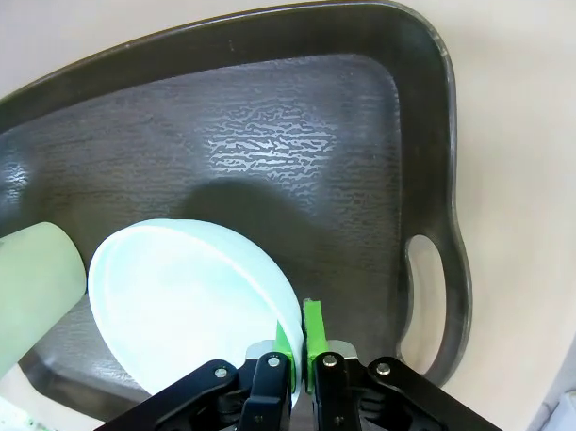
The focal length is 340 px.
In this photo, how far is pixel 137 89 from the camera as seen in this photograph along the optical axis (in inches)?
6.38

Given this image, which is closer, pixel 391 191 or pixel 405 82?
pixel 405 82

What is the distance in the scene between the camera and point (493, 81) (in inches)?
5.14

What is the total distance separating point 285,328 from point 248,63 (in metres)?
0.117

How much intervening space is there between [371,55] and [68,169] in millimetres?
189

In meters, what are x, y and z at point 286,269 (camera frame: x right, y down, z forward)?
(-0.001, 0.029, 0.181)

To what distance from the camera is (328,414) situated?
7.8 centimetres

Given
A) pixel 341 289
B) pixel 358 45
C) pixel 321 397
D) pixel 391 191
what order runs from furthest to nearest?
pixel 341 289 > pixel 391 191 > pixel 358 45 > pixel 321 397

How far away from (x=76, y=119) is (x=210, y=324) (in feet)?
0.473

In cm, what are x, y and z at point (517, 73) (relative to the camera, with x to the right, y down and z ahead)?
(10.7, -6.8, 12.6)

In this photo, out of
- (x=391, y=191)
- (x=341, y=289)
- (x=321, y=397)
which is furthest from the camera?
(x=341, y=289)

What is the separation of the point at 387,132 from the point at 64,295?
0.223 metres

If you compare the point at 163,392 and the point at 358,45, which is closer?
the point at 163,392

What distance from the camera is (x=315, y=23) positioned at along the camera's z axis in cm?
12.0

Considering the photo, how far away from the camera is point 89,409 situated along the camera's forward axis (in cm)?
25.7

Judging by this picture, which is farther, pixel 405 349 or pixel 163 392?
pixel 405 349

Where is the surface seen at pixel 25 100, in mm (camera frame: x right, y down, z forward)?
(-159, -71, 156)

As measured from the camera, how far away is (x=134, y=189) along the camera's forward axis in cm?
18.2

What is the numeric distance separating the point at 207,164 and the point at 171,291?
0.218ft

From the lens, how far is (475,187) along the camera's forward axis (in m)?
0.149

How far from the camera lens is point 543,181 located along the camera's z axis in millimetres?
140

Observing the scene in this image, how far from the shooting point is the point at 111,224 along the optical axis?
19.4 centimetres

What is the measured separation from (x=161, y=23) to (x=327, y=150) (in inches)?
4.30
